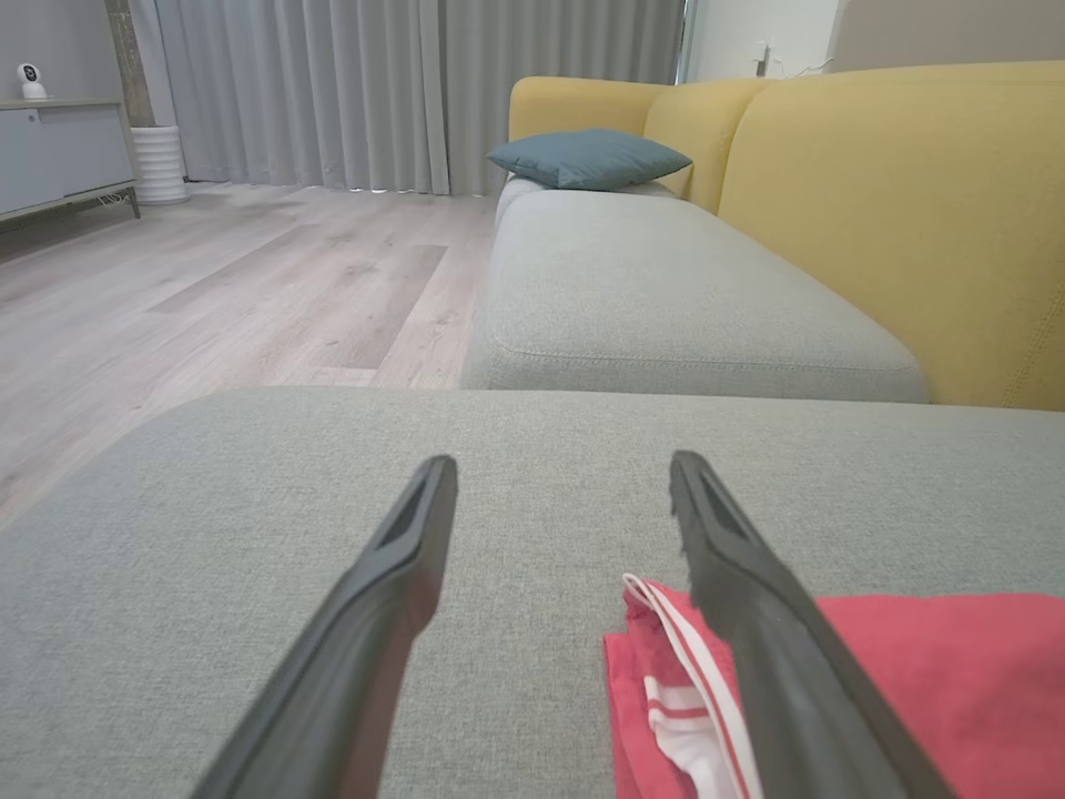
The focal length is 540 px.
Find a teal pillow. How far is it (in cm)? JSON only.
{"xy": [597, 159], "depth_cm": 156.5}
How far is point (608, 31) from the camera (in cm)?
312.7
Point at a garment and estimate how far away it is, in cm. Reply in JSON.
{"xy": [1035, 700], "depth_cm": 17.5}
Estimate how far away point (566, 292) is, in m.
0.694
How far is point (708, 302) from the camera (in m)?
0.688
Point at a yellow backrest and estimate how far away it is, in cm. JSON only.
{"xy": [1021, 203], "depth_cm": 57.3}
